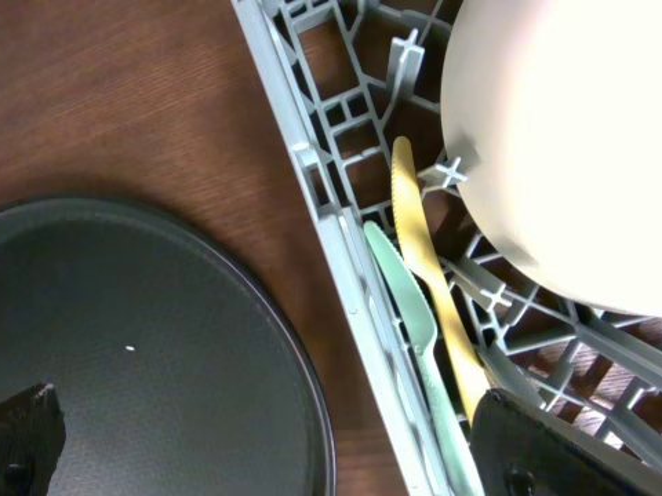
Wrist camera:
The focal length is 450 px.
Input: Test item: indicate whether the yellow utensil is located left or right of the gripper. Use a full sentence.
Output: The yellow utensil lies to the gripper's right.
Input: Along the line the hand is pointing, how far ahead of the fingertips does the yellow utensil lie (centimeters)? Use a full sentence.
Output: Ignoring sideways offset, the yellow utensil is ahead of the fingertips along the gripper's pointing direction by 15.6 cm.
